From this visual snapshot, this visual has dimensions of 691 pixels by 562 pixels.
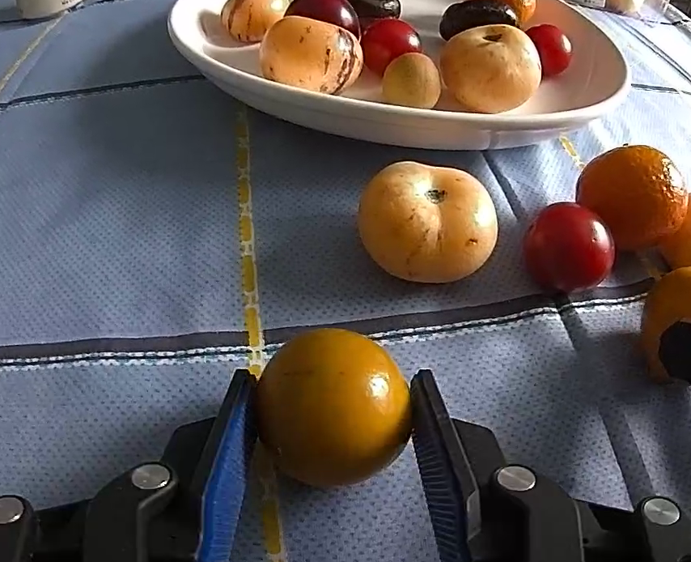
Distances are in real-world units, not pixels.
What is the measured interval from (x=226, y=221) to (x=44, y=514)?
12.7 cm

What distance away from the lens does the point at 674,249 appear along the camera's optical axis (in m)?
0.170

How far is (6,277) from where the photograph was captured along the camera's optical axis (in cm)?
15.4

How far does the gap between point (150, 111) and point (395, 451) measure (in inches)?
7.81

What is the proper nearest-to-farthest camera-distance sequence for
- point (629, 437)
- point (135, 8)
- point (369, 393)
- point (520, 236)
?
point (369, 393) < point (629, 437) < point (520, 236) < point (135, 8)

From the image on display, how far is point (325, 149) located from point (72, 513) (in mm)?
173

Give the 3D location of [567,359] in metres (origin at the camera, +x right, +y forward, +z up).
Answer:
(0.073, 0.151, -0.026)

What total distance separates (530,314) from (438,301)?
0.033 meters

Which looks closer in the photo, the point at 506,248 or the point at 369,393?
the point at 369,393

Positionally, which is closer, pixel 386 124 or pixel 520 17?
pixel 386 124

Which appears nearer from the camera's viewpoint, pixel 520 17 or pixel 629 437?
pixel 629 437

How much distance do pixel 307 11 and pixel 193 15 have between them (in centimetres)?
7.3

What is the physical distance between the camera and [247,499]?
0.389ft

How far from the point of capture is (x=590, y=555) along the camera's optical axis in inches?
2.53

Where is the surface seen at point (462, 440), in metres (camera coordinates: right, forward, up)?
(0.023, 0.092, -0.031)

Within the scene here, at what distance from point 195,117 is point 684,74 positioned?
0.389m

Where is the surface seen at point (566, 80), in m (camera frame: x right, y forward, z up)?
(0.127, 0.248, 0.113)

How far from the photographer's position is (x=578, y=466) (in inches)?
5.02

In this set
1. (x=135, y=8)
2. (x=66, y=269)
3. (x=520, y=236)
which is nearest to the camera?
(x=66, y=269)

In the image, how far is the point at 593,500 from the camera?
120mm

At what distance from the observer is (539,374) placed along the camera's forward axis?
0.147 metres

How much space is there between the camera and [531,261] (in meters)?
0.162

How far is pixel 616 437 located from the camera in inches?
5.25
